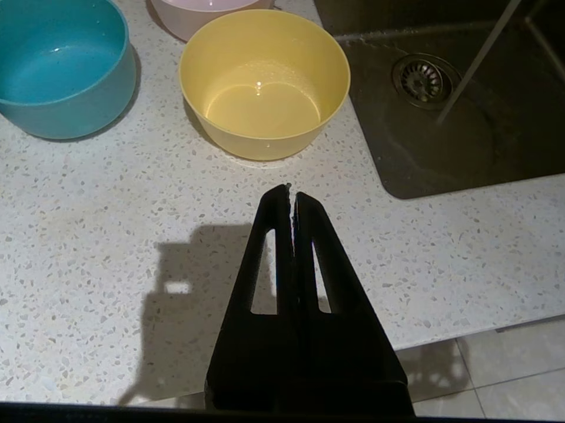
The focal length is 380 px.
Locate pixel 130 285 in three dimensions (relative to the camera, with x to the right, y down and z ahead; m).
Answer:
(-0.105, 0.051, 0.256)

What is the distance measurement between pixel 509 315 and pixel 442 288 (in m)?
0.049

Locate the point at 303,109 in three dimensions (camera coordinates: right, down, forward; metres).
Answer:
(0.018, -0.087, 0.329)

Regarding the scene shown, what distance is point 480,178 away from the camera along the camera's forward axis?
1.067 ft

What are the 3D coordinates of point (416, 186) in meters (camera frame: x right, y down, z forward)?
(0.107, -0.020, 0.317)

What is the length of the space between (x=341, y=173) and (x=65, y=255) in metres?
0.215

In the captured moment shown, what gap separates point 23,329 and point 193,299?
11.3 centimetres

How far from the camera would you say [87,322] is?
0.793 ft

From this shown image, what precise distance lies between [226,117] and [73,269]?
0.549 ft

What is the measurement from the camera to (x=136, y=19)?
0.356m

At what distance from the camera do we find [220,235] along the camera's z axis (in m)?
0.278

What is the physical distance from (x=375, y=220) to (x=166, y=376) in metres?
0.182

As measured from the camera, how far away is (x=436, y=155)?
0.333 m

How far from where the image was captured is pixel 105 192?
28.0cm

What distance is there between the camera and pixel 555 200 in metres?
0.322

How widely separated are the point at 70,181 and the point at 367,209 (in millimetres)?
227

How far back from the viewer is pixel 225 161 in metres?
0.302

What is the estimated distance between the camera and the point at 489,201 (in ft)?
1.033
